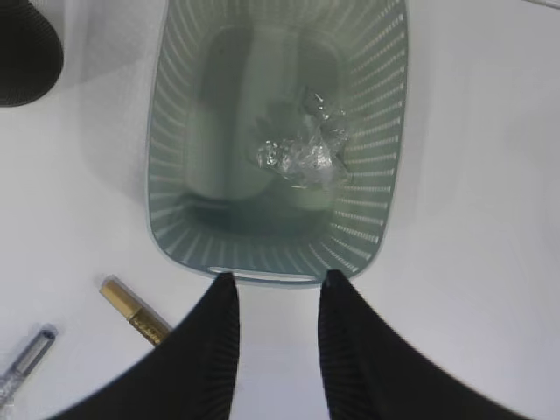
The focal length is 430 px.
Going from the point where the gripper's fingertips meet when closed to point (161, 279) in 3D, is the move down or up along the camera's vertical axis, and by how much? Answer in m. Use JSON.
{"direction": "down", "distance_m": 0.042}

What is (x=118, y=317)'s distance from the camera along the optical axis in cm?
33.7

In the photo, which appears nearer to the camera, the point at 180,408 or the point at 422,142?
the point at 180,408

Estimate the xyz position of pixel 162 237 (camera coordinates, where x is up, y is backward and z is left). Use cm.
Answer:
(-2.6, -26.1, 7.3)

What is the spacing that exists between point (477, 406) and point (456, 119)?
0.358 metres

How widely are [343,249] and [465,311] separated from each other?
0.148m

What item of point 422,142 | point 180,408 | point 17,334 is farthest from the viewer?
point 422,142

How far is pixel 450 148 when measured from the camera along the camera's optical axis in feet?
1.251

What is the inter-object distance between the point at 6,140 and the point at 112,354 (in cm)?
18.2

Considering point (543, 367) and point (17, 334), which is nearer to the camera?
point (17, 334)

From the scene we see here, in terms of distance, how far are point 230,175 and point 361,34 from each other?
0.495 feet

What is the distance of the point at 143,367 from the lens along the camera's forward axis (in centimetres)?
7.4

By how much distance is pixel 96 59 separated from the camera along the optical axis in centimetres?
33.9

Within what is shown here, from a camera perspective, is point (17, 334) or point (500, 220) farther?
point (500, 220)

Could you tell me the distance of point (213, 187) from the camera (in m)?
0.349

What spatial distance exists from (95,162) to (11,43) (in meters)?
0.104

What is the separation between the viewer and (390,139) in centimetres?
29.4

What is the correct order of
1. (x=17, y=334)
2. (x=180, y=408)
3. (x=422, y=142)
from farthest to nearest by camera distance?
1. (x=422, y=142)
2. (x=17, y=334)
3. (x=180, y=408)

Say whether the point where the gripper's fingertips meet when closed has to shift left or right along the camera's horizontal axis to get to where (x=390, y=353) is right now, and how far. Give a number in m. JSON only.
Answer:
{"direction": "right", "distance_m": 0.021}

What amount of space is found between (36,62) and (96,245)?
0.452 feet

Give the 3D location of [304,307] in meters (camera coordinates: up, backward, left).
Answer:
(-0.095, -0.360, -0.019)

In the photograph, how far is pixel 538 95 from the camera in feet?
1.293

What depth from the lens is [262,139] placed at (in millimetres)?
354

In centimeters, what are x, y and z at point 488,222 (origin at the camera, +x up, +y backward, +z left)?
(-2.5, -38.6, -18.5)

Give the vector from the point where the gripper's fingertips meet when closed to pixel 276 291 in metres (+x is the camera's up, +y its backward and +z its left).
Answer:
(-0.055, -0.235, 0.004)

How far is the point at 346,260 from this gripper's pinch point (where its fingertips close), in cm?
18.0

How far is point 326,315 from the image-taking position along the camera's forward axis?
0.105 m
